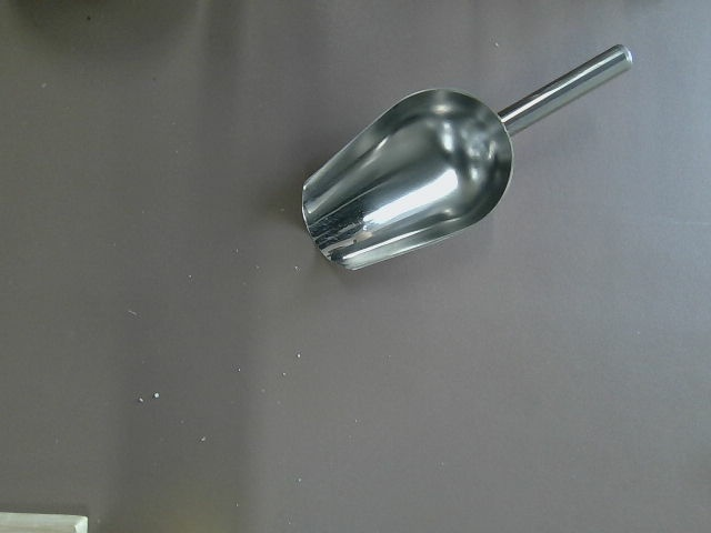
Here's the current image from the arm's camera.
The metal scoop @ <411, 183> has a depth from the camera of 35.4 cm.
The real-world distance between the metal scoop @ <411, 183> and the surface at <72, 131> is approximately 24.4 cm.
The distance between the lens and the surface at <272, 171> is 37.2 cm.
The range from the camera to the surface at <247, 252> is 36.8 cm.
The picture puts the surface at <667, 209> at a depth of 38.8 cm.
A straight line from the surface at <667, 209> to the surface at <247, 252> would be 31.6 cm long.
